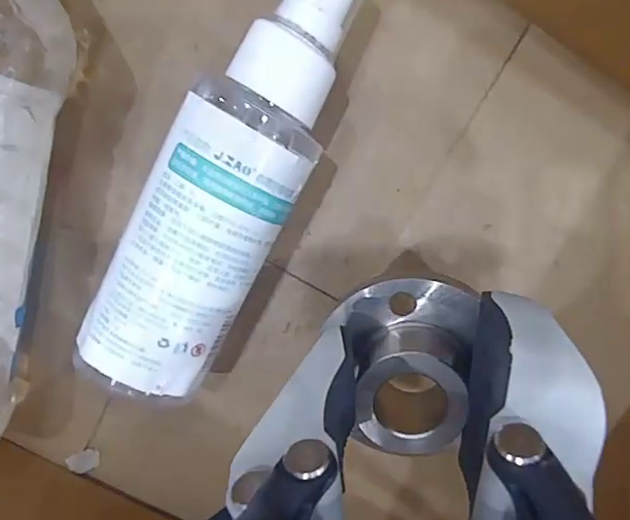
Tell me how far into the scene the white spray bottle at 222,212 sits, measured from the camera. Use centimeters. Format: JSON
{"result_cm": 15}
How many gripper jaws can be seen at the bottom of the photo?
Two jaws
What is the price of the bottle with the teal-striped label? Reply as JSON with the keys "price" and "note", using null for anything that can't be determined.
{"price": null, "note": "The price can't be told from the photo."}
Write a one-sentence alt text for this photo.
A gripper holds a shiny metal ring-shaped part above a brown surface where a clear bottle with a white label and cap is lying.
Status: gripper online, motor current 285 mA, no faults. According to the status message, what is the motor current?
285 mA
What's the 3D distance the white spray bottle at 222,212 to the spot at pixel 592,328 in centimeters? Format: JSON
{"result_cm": 13}
